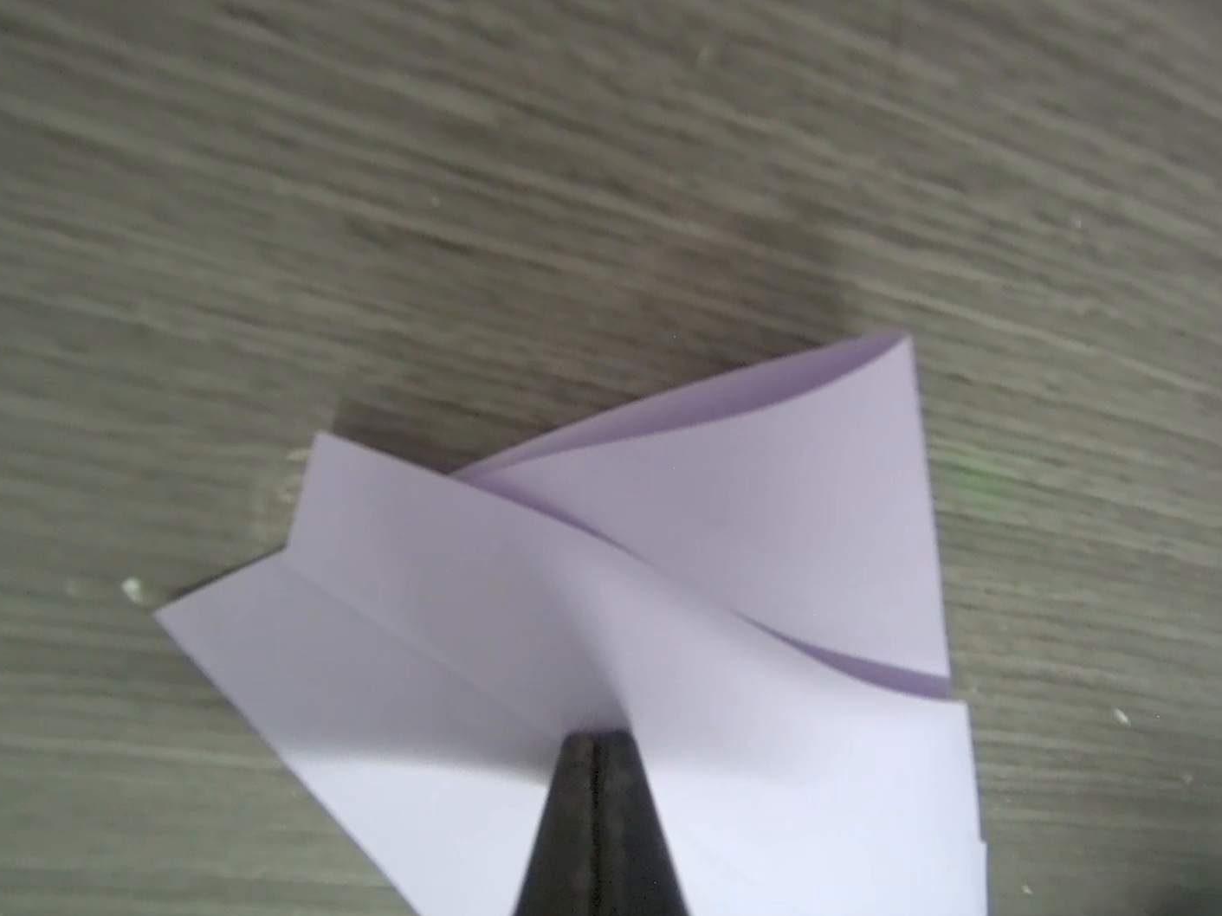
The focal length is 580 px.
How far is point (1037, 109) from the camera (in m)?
0.064
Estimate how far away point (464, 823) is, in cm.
9.7
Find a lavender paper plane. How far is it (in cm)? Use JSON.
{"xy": [677, 577], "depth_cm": 8.2}
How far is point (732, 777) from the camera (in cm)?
10.0
